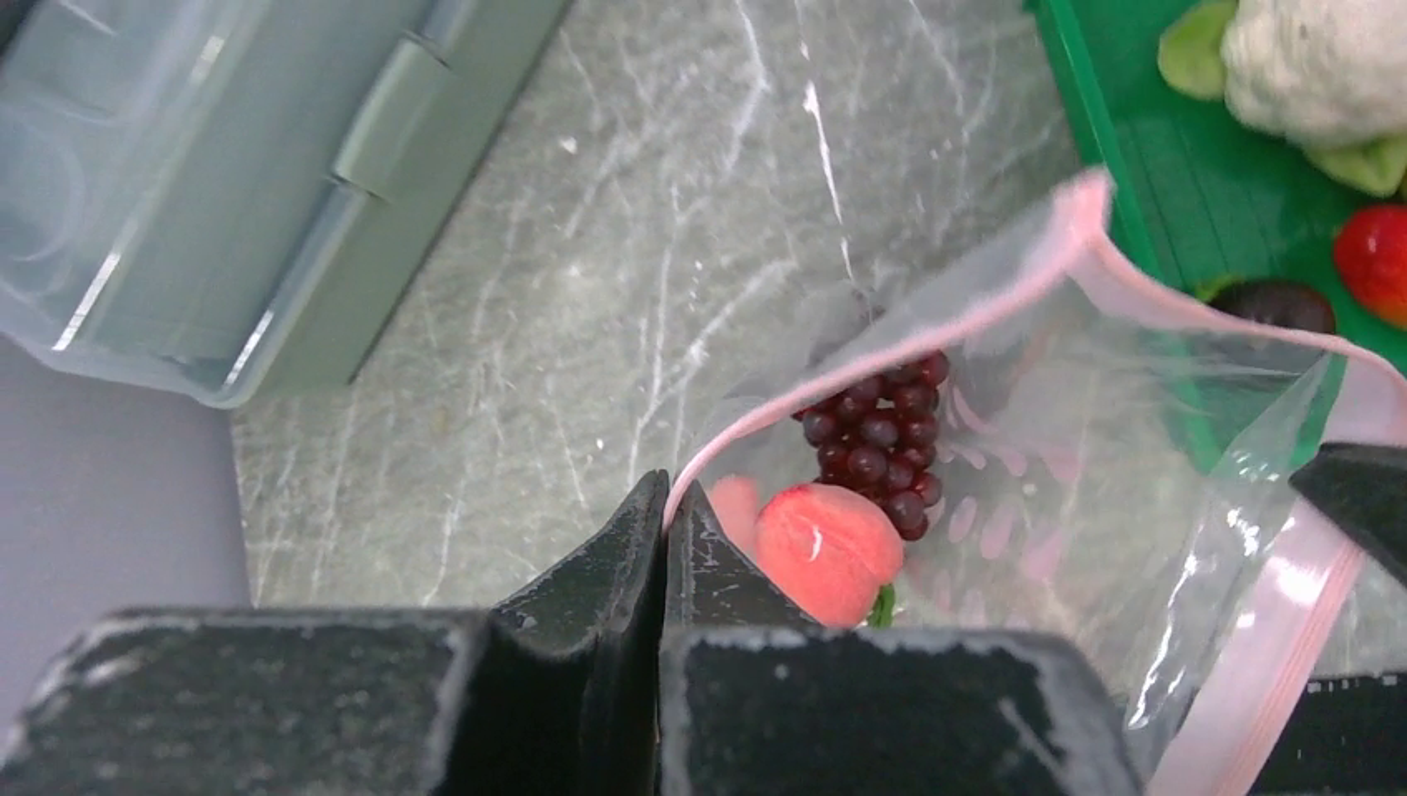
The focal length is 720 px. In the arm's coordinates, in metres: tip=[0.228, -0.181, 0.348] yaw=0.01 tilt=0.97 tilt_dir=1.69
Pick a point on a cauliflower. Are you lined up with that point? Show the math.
Cauliflower: at (1311, 50)
Where the gripper would land if lowered vertically: (774, 466)
Error right in the image ≈ 0.285 m
Error up in the image ≈ 0.221 m
Image right, in the arm's axes = (cos(yaw), sin(yaw)) = (cos(0.01), sin(0.01)) = (1.000, 0.010)
Image up, in the arm's axes = (-sin(yaw), cos(yaw)) = (-0.010, 1.000)
Move = error right × image right + error up × image up = 0.285 × (1.000, 0.010) + 0.221 × (-0.010, 1.000) = (0.283, 0.224) m
New position = tip + move = (0.228, -0.181) + (0.283, 0.224) = (0.511, 0.043) m
Distance to move = √(0.283² + 0.224²) = 0.361 m
Lined up (within 0.02 m)? 0.361 ≥ 0.02, so no
